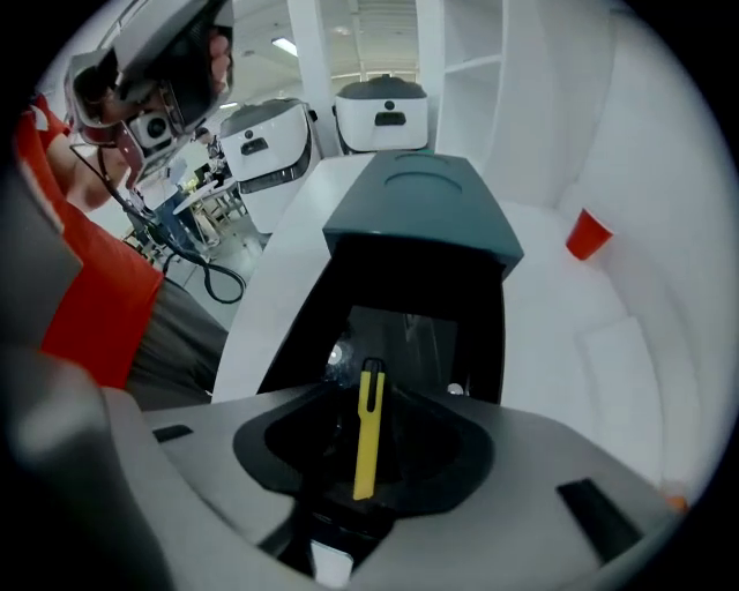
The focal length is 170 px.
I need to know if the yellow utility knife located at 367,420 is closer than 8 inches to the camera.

yes

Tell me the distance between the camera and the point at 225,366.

6 inches

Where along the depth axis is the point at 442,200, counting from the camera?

6 inches

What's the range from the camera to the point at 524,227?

9 inches

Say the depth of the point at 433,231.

5 inches

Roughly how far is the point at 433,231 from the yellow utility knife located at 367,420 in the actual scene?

6 inches

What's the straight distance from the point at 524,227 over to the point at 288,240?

16 inches

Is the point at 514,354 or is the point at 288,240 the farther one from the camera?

the point at 288,240

